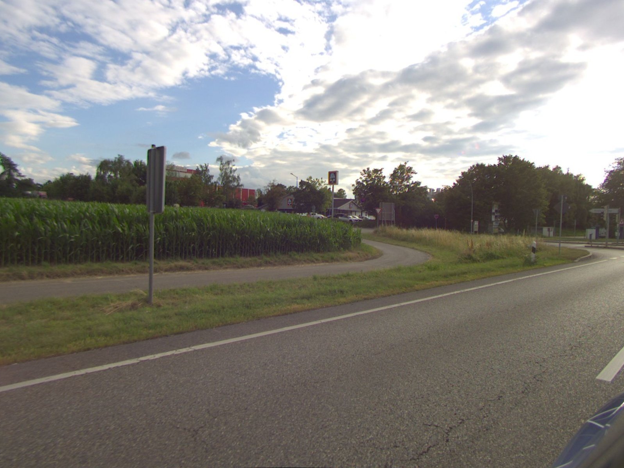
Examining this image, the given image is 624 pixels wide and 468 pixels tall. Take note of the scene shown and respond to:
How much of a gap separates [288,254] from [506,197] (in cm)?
5785

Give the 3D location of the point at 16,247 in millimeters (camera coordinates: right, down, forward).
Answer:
(-8828, 397, 11043)

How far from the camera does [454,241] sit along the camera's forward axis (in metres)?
30.9

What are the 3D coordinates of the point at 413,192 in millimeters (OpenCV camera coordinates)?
(19629, -7745, 76375)

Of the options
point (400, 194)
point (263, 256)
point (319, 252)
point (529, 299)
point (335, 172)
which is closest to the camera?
point (529, 299)

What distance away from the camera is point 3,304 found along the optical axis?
7.47 meters

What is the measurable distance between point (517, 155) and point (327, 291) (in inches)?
2671

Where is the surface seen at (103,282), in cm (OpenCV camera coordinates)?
(-576, 129, 1038)

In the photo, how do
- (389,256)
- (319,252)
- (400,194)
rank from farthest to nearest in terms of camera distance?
(400,194), (389,256), (319,252)

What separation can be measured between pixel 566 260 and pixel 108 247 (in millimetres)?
19655

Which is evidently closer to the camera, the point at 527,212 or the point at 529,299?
the point at 529,299

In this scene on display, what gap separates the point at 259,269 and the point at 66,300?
7.75 m

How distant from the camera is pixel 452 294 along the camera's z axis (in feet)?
29.6

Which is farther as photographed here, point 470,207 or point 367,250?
point 470,207

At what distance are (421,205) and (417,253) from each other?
172ft

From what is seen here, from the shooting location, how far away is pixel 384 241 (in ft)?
118

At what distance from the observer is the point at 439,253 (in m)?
24.1

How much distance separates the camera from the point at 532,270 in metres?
14.6

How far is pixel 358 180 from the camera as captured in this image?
7529cm

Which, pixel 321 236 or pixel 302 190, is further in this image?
pixel 302 190

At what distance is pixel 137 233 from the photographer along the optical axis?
13.9 metres

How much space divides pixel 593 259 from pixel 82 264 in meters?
23.0

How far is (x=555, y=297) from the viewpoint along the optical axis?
29.0 ft
